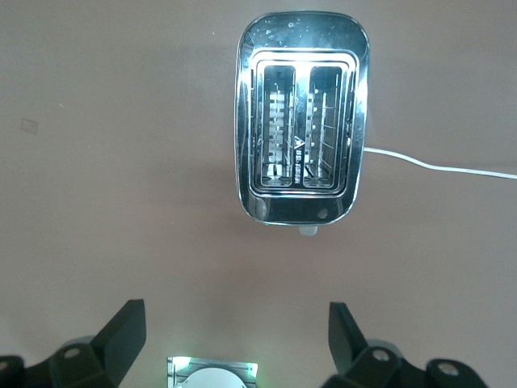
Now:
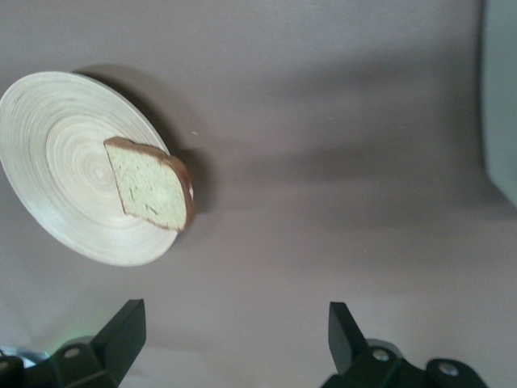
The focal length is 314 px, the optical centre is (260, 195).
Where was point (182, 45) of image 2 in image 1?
[69, 41]
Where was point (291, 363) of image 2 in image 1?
[100, 326]
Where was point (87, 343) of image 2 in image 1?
on the gripper
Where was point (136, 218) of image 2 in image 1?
out of view
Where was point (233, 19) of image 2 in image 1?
[109, 38]
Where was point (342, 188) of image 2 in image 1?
[162, 170]
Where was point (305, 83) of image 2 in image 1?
[149, 92]
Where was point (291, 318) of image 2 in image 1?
[108, 278]
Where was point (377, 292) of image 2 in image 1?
[177, 257]
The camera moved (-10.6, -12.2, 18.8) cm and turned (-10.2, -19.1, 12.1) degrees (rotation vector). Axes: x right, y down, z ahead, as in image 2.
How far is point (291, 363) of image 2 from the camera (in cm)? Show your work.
Match in image 1: (100, 326)
Lens distortion: small
Corrected for the turn = (100, 326) rotated by (10.2, 19.1, -12.1) degrees = (242, 272)
Parallax in y = 272 - 363 = -91 px
Pixels from centre = 272 - 195 = 77 px
Depth = (focal length · move down - pixels from centre · move ahead) / parallax = (314 · (-12.2) - 77 · 18.8) / (-91) = (-3830.8 - 1447.6) / (-91) = -5278.4 / (-91) = 58.0 cm
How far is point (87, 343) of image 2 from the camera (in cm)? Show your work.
Match in image 1: it moves with the camera, so can't triangulate
Estimated depth ≈ 11.3 cm
